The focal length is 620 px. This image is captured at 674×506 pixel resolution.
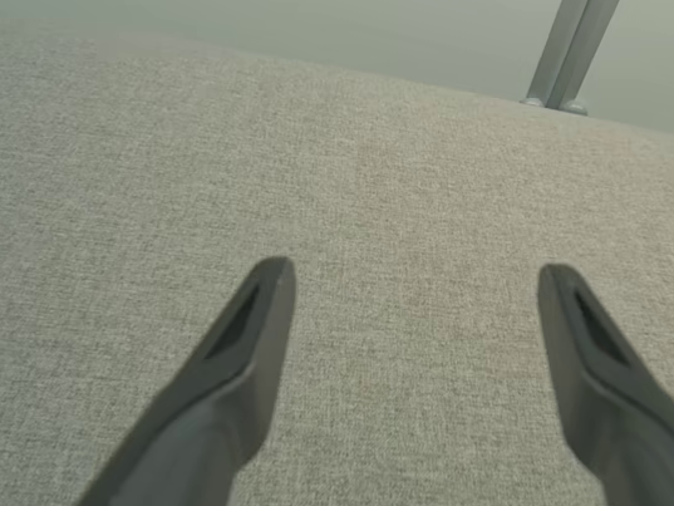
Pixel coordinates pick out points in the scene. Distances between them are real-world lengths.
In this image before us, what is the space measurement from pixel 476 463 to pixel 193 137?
7.87 inches

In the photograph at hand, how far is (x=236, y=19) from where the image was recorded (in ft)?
2.06

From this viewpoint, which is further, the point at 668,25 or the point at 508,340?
the point at 668,25

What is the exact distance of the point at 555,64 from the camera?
69.4 centimetres

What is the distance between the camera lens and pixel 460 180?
31.2 centimetres

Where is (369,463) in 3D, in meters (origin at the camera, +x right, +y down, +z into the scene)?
(0.010, 0.067, 0.194)

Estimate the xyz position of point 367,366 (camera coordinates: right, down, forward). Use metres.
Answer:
(0.011, 0.040, 0.220)

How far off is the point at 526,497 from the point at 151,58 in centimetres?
30.1

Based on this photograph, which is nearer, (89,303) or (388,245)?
(89,303)

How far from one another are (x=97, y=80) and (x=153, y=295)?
15.9 centimetres

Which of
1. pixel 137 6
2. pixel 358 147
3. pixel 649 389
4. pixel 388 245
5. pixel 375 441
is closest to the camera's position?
pixel 649 389

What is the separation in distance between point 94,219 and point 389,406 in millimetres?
139

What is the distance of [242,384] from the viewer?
0.280 ft

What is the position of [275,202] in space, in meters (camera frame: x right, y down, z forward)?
(-0.027, -0.022, 0.275)

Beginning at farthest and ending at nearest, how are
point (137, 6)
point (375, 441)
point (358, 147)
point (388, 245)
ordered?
point (137, 6) → point (358, 147) → point (388, 245) → point (375, 441)

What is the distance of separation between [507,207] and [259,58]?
0.601 feet

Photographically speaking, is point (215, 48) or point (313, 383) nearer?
point (313, 383)

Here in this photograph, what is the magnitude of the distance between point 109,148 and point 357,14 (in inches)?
16.54

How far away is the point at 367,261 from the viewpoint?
10.13 inches

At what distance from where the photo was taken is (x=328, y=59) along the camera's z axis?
66.9 cm

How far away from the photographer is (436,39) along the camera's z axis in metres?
0.66

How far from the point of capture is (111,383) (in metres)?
0.20

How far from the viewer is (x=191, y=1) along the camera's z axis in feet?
2.00
